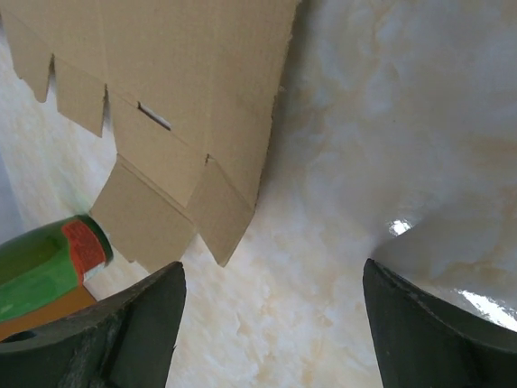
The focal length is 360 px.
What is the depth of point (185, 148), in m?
0.199
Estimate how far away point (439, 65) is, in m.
0.102
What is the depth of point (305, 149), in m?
0.147
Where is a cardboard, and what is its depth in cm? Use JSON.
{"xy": [187, 71], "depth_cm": 17.0}
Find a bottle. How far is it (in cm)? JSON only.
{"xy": [48, 261], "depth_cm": 31.1}
